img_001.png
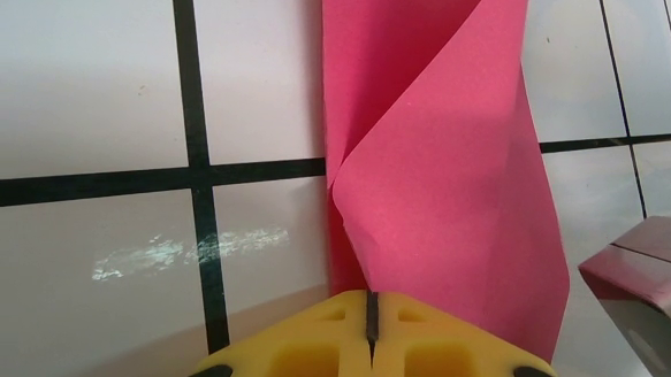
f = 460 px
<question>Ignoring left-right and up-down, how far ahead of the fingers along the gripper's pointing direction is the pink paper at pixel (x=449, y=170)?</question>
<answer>26 mm more.</answer>
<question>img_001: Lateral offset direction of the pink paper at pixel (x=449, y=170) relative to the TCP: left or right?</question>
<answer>The answer is right.</answer>
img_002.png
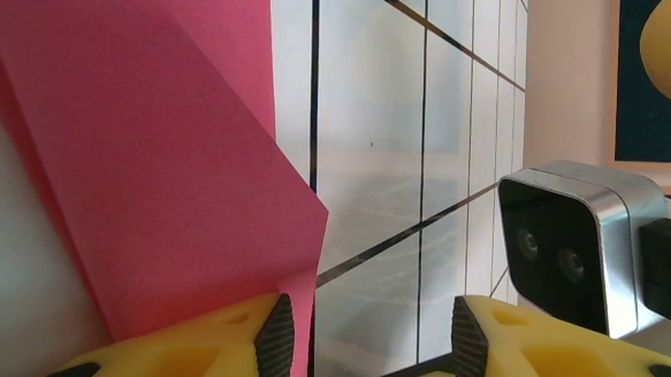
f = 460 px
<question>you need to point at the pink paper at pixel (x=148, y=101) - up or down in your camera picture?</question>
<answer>Should be up.</answer>
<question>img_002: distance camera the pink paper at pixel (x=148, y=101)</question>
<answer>About 82 mm from the camera.</answer>
